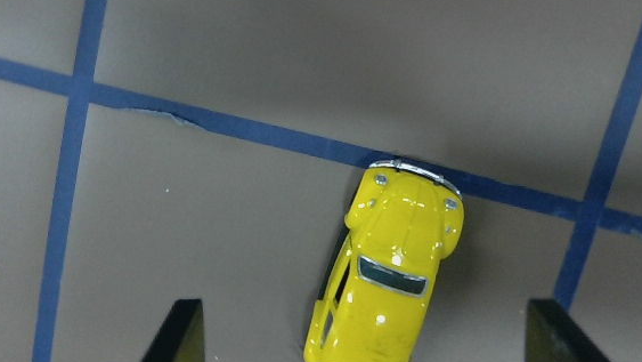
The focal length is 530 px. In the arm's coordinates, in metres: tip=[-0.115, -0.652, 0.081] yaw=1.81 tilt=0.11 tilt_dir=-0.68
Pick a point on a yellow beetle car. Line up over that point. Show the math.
Yellow beetle car: at (404, 219)
Spot straight below the gripper: (362, 249)
Gap right in the image ≈ 0.016 m
Gap up in the image ≈ 0.011 m
Image right, in the arm's axes = (cos(yaw), sin(yaw)) = (cos(1.81), sin(1.81)) = (-0.237, 0.972)
Image up, in the arm's axes = (-sin(yaw), cos(yaw)) = (-0.972, -0.237)
Move = gap right × image right + gap up × image up = 0.016 × (-0.237, 0.972) + 0.011 × (-0.972, -0.237) = (-0.014, 0.013) m
New position = tip + move = (-0.115, -0.652) + (-0.014, 0.013) = (-0.129, -0.639) m
Length of the move = √((-0.014)² + 0.013²) = 0.019 m
Already lined up (within 0.02 m)? 0.019 < 0.02, so yes
